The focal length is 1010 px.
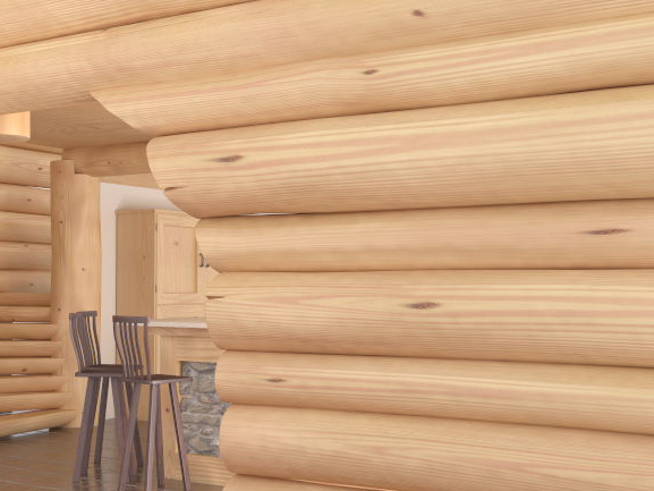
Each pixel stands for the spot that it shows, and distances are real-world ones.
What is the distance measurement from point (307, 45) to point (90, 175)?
19.2ft

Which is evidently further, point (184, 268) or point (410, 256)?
point (184, 268)

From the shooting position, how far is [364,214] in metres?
5.45

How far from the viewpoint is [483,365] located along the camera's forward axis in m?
4.99

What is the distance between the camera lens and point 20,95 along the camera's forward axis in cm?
663

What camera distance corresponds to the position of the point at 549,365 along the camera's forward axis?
4864 mm

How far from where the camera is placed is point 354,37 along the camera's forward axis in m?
5.37

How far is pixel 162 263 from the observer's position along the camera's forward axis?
37.1 feet

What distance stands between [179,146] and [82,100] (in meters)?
1.04

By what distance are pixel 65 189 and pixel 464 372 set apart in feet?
22.5

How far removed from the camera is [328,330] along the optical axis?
5.32m

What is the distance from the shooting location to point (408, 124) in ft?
16.9

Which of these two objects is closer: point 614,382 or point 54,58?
point 614,382

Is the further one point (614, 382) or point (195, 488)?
point (195, 488)

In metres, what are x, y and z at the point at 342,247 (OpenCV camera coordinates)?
(0.08, 0.01, 5.41)

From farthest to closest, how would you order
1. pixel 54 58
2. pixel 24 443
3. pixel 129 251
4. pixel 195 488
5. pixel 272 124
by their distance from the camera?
pixel 129 251 → pixel 24 443 → pixel 195 488 → pixel 54 58 → pixel 272 124

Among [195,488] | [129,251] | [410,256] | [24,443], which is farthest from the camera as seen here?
[129,251]

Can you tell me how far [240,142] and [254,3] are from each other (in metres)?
0.80

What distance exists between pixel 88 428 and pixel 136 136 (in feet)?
10.8

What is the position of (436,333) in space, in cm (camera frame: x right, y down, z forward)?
(54, 44, 503)

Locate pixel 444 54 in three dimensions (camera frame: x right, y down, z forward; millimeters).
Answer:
(584, -952, 5134)

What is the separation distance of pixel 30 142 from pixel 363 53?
5.93 meters

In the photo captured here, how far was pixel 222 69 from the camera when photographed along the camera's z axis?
5841 millimetres
